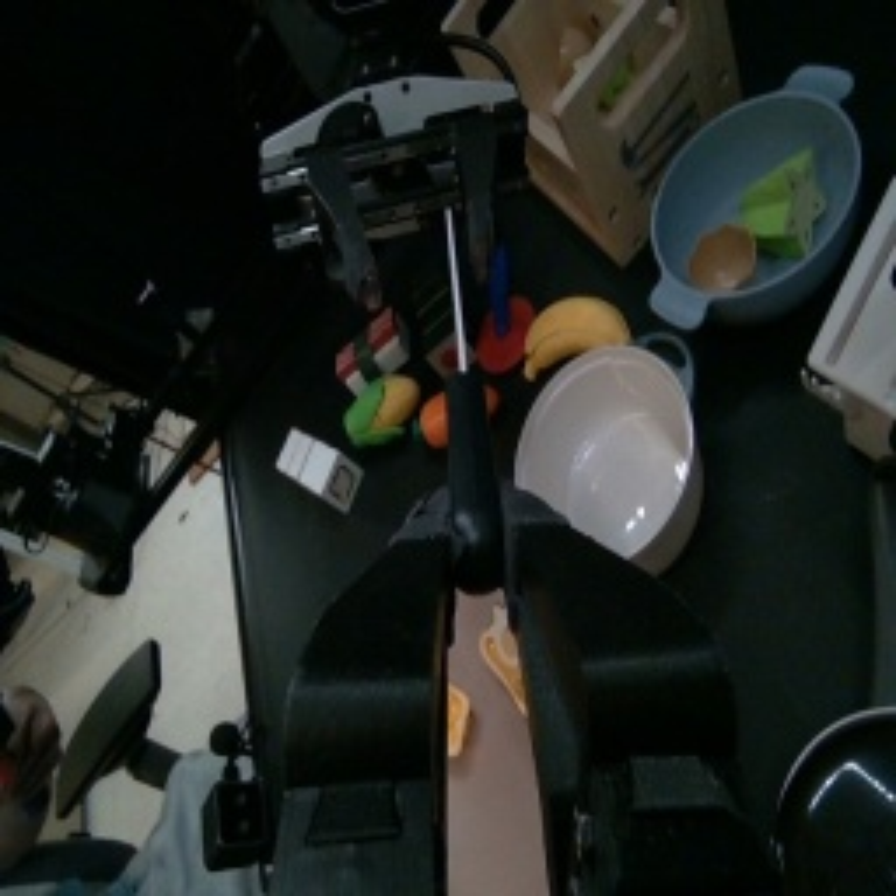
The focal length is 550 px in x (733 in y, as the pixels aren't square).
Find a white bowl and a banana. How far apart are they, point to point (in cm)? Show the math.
White bowl: at (607, 442), depth ≈ 41.2 cm
Banana: at (575, 323), depth ≈ 44.1 cm
Offset in the image plane ≈ 7.4 cm
Depth offset = 44.1 - 41.2 = 2.9 cm
Distance = √(offset in the image plane² + depth offset²) = √(7.4² + 2.9²) = 7.9 cm
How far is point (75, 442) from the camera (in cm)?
73.5
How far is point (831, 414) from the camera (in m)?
0.336
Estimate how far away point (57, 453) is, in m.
0.714
